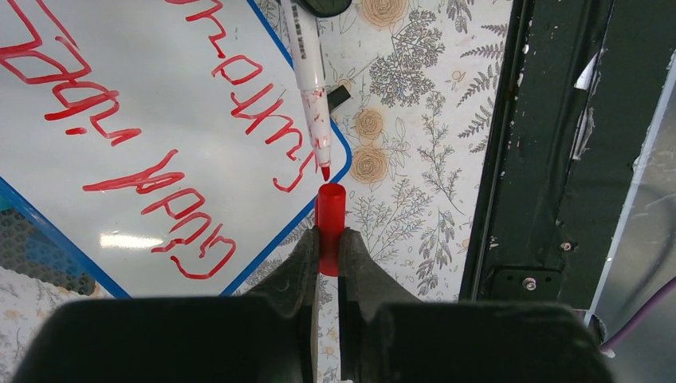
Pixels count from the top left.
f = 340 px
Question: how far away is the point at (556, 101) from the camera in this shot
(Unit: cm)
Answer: 31cm.

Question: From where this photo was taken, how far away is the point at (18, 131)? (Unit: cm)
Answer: 18cm.

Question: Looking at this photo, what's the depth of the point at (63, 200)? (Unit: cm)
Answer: 19cm.

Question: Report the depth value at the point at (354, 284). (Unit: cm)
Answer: 8cm.

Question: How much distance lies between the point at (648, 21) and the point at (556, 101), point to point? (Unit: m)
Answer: 0.09m.

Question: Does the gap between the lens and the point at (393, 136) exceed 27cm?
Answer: Yes.

